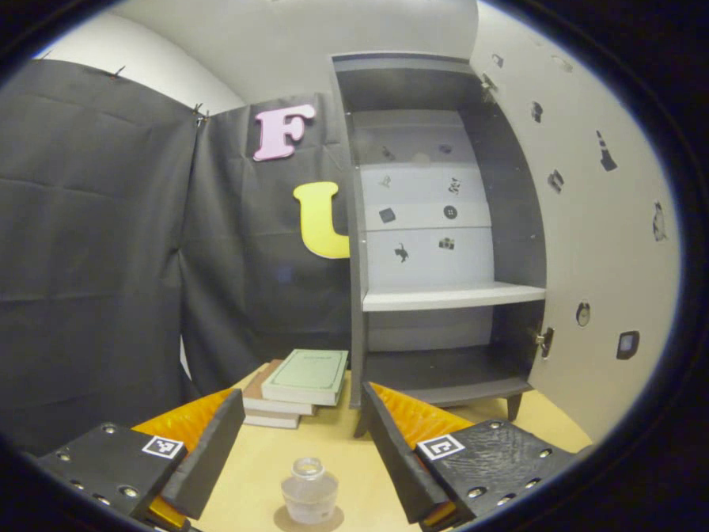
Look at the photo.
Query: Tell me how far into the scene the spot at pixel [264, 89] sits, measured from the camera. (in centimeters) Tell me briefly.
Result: In camera coordinates, the spot at pixel [264, 89] has a depth of 201 centimeters.
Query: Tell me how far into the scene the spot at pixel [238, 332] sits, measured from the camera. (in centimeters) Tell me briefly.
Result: In camera coordinates, the spot at pixel [238, 332] has a depth of 93 centimeters.
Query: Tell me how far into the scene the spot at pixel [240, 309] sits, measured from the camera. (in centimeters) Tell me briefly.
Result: In camera coordinates, the spot at pixel [240, 309] has a depth of 92 centimeters.
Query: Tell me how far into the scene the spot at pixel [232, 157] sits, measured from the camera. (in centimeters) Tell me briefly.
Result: In camera coordinates, the spot at pixel [232, 157] has a depth of 95 centimeters.
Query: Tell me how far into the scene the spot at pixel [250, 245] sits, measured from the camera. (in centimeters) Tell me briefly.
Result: In camera coordinates, the spot at pixel [250, 245] has a depth of 91 centimeters.
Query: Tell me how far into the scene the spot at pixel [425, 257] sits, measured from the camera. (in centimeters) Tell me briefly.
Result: In camera coordinates, the spot at pixel [425, 257] has a depth of 71 centimeters.
